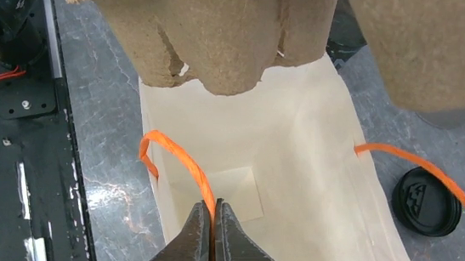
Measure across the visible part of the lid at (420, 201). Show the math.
Actual span: about 9.1 cm
Endpoints: (399, 181), (451, 232)
Span in pixels = sqrt((451 - 399)^2 + (232 - 181)^2) = 73 px
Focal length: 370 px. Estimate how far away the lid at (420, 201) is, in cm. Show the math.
Distance from the camera = focal length * actual span / span in pixels = 370 * 9.1 / 73 = 46.1 cm
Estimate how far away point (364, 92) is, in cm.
53.3
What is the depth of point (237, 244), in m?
0.097
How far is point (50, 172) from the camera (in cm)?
45.6
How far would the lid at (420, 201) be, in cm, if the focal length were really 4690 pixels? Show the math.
Distance from the camera = focal length * actual span / span in pixels = 4690 * 9.1 / 73 = 584.6 cm
